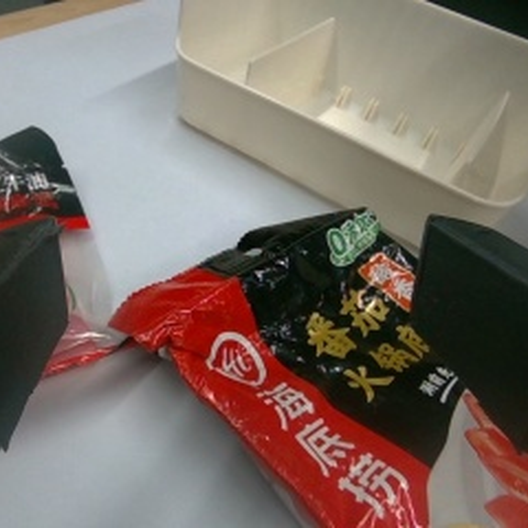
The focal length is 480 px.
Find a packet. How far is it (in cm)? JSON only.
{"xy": [278, 324], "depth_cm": 21.1}
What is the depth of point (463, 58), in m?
0.326
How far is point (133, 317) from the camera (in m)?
0.192
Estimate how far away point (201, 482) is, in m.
0.176
